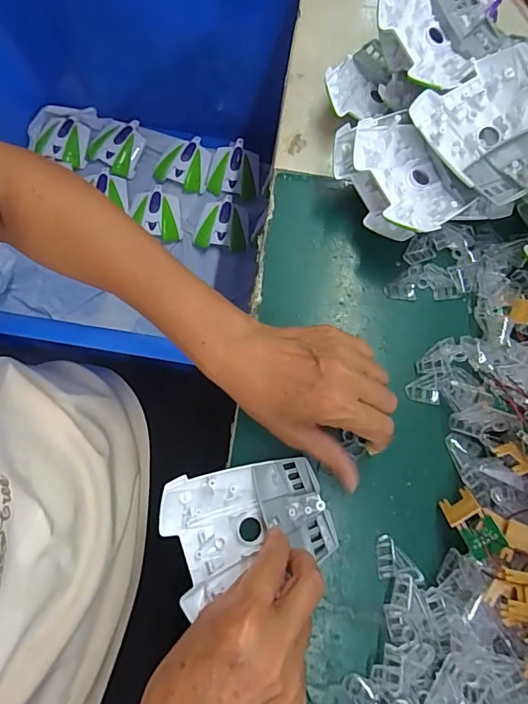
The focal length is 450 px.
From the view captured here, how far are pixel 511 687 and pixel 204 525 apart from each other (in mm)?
220

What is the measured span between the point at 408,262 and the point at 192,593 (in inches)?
11.71

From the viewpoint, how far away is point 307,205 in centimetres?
39.0

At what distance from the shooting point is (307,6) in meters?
0.430

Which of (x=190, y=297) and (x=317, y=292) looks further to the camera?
(x=317, y=292)

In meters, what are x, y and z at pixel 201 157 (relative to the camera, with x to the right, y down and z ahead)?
(-0.112, -0.353, 0.782)

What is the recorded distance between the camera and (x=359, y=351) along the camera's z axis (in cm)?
32.0

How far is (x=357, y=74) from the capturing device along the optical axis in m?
0.388

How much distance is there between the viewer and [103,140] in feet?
2.582

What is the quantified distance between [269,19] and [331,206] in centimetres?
35.6

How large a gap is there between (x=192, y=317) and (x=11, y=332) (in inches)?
8.37

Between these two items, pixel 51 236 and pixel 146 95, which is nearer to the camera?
pixel 51 236

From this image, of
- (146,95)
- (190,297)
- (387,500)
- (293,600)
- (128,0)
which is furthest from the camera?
(146,95)

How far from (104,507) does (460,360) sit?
0.317m

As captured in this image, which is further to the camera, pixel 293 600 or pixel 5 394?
pixel 5 394

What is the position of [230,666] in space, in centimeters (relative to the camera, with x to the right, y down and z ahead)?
(-1.6, 15.5, 24.5)

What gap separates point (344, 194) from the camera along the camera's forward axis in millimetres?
391

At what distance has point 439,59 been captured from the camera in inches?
13.84

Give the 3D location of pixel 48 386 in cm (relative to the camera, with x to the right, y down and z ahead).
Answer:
(-19.2, 2.9, 41.7)

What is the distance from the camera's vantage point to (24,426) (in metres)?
0.385

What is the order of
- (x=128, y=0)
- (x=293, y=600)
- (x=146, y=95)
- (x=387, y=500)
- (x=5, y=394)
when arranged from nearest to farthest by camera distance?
(x=293, y=600) → (x=387, y=500) → (x=5, y=394) → (x=128, y=0) → (x=146, y=95)

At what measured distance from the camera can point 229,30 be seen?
1.976ft

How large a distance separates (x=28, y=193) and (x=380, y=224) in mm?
265
